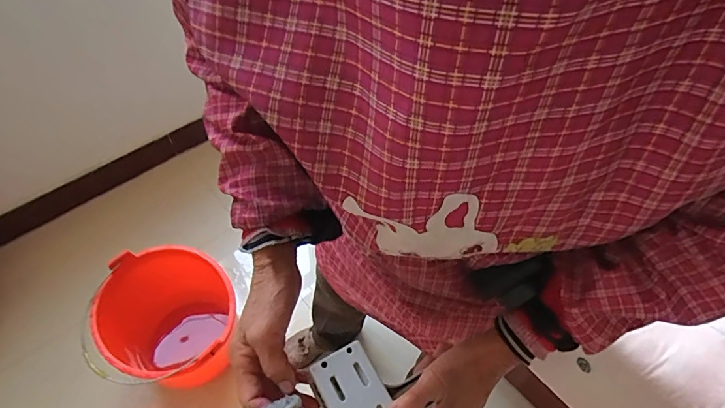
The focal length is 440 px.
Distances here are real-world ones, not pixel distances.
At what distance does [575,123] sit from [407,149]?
0.07m

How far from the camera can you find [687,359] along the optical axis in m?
0.70

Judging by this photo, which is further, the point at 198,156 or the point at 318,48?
the point at 198,156

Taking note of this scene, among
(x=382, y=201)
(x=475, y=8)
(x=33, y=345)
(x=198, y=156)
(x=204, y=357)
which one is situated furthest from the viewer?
(x=198, y=156)

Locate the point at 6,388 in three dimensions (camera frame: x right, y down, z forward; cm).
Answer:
(-93.5, 48.6, 115.5)

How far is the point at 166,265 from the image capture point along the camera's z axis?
1.18m

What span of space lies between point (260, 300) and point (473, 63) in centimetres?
29.0

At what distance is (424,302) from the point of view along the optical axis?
53.6 cm

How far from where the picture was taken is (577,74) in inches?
6.53

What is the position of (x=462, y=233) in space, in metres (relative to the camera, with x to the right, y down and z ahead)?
(0.058, 0.017, 0.250)

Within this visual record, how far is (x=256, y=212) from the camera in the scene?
1.289ft

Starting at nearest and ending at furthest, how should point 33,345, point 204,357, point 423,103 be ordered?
point 423,103 → point 204,357 → point 33,345

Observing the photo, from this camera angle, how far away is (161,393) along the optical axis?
112.8 centimetres

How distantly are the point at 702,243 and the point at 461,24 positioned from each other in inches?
11.21

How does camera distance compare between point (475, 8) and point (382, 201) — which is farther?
point (382, 201)

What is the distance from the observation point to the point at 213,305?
4.454 feet

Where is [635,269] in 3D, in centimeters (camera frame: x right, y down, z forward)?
(21.6, 5.2, 34.2)

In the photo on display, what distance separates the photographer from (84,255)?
141.5 cm

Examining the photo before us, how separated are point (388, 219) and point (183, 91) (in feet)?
5.84

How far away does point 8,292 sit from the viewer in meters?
1.22

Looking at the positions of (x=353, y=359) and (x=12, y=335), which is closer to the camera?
(x=353, y=359)

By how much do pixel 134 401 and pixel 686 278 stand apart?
3.989ft

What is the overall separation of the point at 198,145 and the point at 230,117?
4.547 feet
